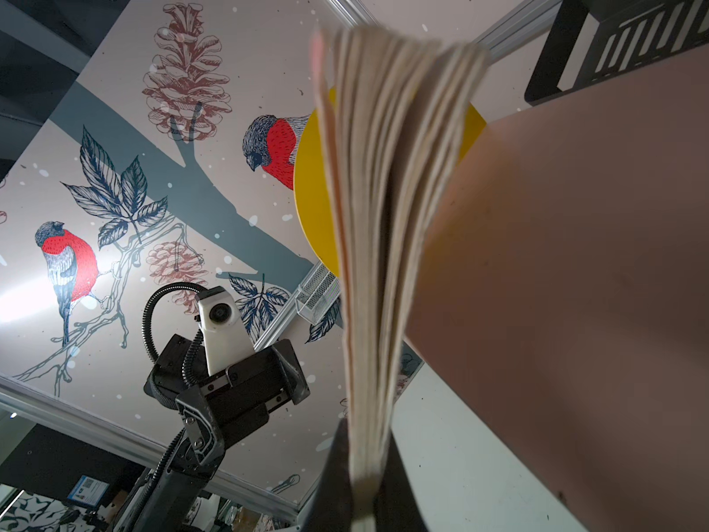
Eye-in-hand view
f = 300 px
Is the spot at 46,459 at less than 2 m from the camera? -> yes
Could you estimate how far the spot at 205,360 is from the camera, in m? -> approximately 0.364 m
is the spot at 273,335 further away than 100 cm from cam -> no
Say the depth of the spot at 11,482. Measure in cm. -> approximately 70.9 cm
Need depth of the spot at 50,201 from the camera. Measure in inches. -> approximately 23.9 in
